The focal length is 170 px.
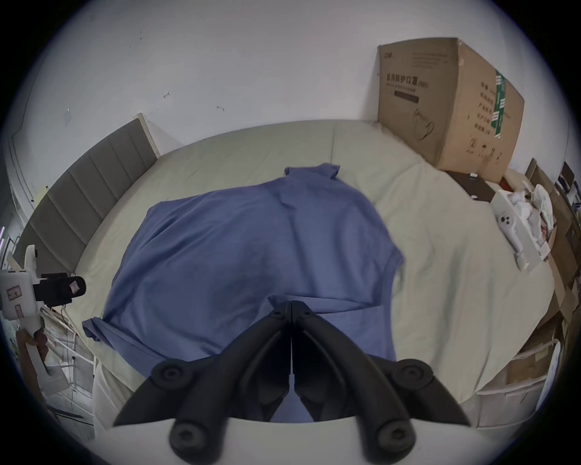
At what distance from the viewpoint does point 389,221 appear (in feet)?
0.96

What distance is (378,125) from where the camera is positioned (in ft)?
2.38

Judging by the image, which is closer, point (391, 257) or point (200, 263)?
point (391, 257)

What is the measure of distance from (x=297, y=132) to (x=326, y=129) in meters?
0.13

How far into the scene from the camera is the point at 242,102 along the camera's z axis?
767 mm

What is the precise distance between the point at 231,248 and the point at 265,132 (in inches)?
26.73

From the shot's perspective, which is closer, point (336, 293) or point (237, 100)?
point (336, 293)

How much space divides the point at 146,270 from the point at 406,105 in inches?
40.69

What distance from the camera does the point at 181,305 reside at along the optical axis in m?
0.22

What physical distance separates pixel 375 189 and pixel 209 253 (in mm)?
380

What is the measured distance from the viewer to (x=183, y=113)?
30.22 inches

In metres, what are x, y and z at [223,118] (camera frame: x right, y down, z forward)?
(-0.399, -0.679, 0.831)

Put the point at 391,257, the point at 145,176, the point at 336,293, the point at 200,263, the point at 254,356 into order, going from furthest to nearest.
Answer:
the point at 145,176
the point at 200,263
the point at 391,257
the point at 336,293
the point at 254,356

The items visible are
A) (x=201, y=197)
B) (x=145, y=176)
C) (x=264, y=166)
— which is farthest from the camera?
(x=145, y=176)

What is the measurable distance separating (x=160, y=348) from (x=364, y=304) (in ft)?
1.02

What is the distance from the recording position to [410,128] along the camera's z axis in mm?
516

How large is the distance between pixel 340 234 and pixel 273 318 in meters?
0.22

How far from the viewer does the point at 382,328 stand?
0.17 metres

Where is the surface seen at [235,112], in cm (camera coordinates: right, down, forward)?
(-31.6, -69.6, 80.9)

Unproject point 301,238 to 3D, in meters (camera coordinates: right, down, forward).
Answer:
(0.019, 0.009, 0.282)

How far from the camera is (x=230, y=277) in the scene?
25.6cm

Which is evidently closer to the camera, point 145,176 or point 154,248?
point 154,248
